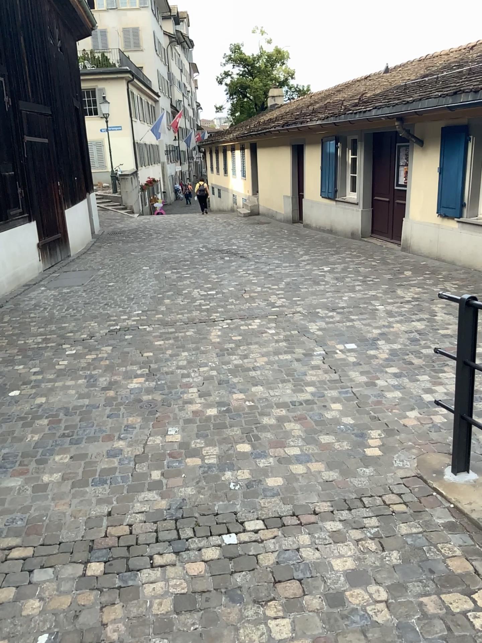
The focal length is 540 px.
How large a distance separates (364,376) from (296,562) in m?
2.16

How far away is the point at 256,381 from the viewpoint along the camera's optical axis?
4.23 meters

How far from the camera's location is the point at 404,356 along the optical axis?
4.57 meters

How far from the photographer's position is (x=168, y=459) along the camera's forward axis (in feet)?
10.3

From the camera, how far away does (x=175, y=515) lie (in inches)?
104

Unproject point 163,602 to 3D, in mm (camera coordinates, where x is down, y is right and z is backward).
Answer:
(1118, -298, -2076)

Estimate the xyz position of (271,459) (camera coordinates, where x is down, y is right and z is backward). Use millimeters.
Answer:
(848, 182, -3127)

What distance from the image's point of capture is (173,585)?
2.17 metres

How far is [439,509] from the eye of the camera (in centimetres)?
261

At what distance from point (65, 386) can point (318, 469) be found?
222cm

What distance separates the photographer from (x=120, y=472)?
9.94ft

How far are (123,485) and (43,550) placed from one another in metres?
0.58

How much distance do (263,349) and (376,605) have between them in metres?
3.02

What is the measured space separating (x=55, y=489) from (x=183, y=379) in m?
1.60

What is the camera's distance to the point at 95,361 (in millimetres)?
4762

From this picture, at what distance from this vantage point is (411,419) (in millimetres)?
3541

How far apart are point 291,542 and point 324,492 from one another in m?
0.45

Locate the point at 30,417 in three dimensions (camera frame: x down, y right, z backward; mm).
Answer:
(718, -1469, -3748)
